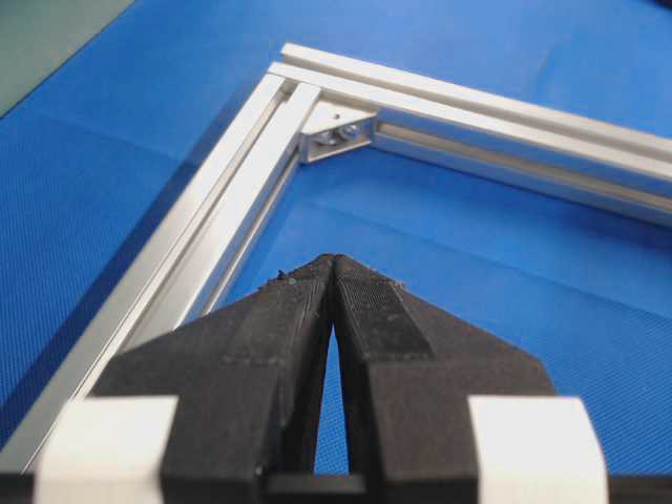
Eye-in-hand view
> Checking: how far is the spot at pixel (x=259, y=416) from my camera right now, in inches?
2.6 inches
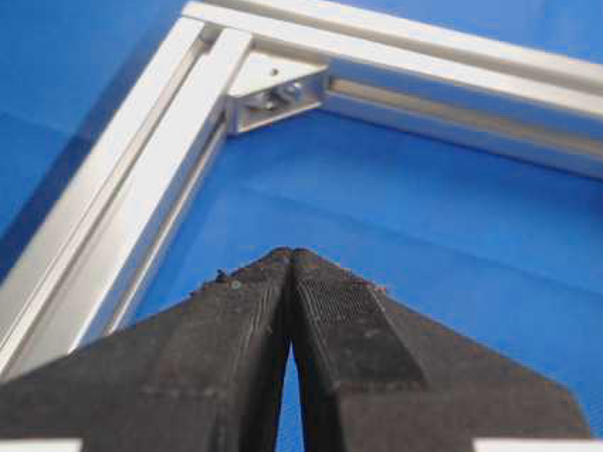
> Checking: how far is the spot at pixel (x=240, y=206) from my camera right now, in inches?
12.0 inches
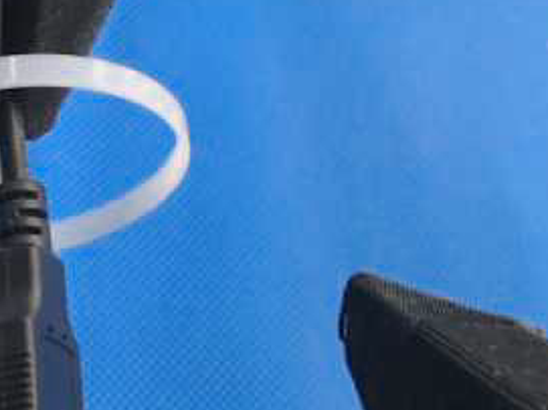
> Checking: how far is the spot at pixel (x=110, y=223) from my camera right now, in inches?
7.6 inches
